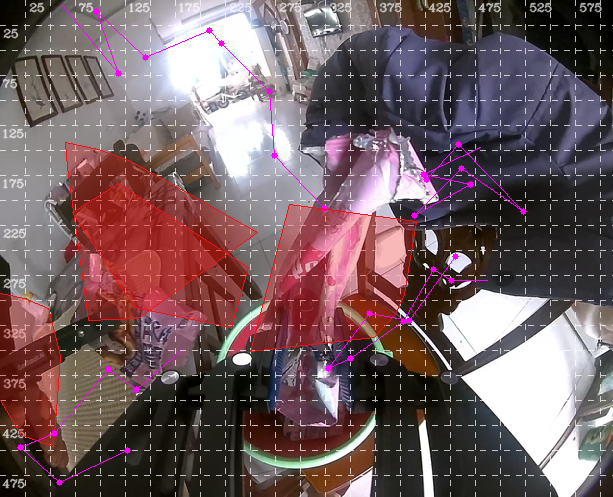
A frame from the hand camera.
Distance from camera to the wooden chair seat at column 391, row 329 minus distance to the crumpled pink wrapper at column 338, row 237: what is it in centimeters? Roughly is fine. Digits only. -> 44
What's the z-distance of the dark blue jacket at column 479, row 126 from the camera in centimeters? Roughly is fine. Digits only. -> 13
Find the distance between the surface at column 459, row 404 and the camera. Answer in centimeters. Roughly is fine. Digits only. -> 5
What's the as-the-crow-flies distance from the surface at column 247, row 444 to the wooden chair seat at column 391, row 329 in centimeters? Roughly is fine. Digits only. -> 42
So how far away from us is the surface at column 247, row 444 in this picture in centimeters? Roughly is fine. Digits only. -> 22
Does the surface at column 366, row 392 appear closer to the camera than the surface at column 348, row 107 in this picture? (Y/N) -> Y
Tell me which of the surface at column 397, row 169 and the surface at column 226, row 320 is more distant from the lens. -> surface at column 226, row 320
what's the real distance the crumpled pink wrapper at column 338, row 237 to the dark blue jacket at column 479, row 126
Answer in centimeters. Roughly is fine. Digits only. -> 18
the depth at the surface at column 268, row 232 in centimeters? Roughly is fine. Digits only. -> 145
